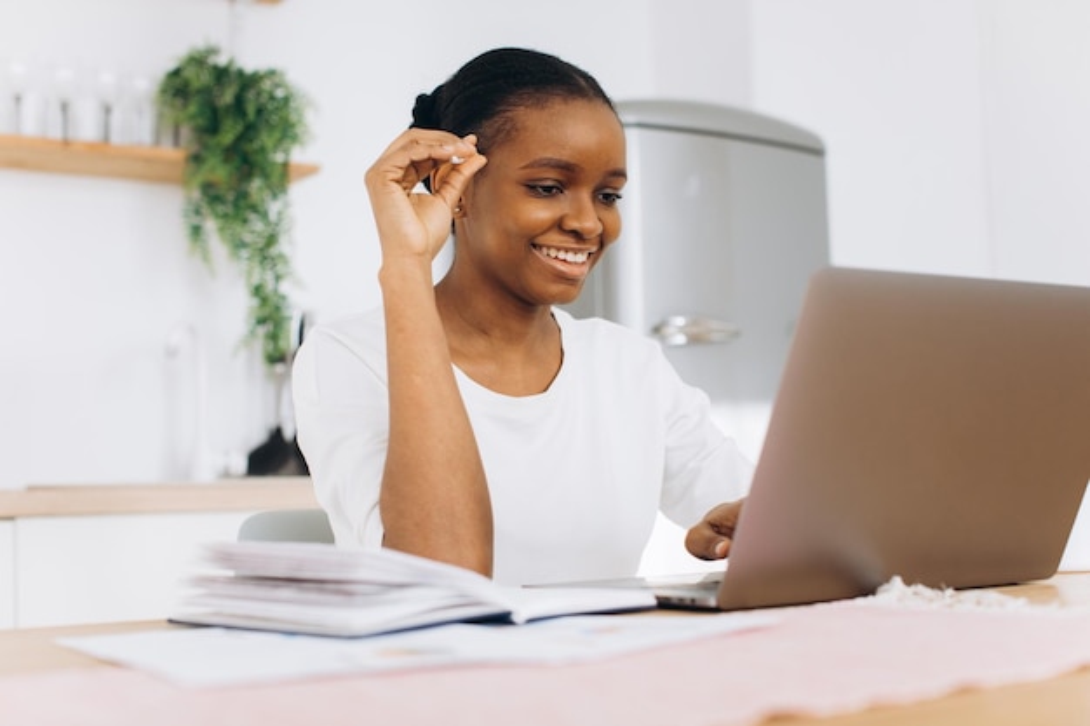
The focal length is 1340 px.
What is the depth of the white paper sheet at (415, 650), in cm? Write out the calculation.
Edge pixels: (62, 645), (768, 623)
Actual size ≈ 37.0 cm
Size in pixels = √((768 − 62)² + (645 − 623)²) = 706 px
Distance = focal length × actual size ÷ size in pixels = 1340 × 37.0 ÷ 706 = 70.2 cm
